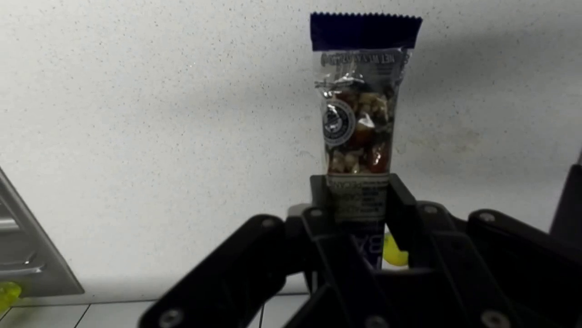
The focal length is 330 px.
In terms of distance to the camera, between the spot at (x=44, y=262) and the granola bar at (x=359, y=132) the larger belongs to the spot at (x=44, y=262).
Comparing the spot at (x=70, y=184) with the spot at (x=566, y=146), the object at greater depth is the spot at (x=70, y=184).
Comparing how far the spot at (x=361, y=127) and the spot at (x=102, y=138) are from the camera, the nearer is the spot at (x=361, y=127).
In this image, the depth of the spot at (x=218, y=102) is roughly 49 cm.
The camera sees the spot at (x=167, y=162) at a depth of 55 cm.
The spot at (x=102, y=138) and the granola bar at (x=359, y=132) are 51 cm apart.
